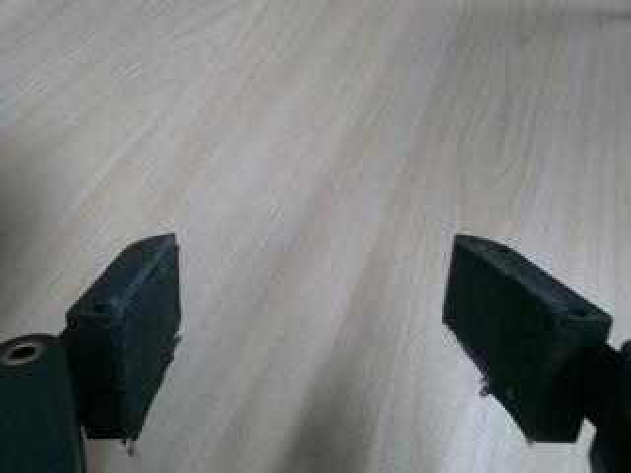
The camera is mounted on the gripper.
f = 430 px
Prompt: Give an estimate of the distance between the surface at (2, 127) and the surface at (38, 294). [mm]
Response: About 103 millimetres

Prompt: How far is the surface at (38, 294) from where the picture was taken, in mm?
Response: About 146 millimetres

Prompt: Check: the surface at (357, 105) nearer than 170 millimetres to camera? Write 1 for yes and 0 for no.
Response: 0

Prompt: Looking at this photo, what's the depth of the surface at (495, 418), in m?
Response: About 0.136 metres

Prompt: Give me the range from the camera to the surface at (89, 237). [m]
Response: About 0.161 metres

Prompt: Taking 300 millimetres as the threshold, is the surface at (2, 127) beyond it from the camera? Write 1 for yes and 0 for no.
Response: 0

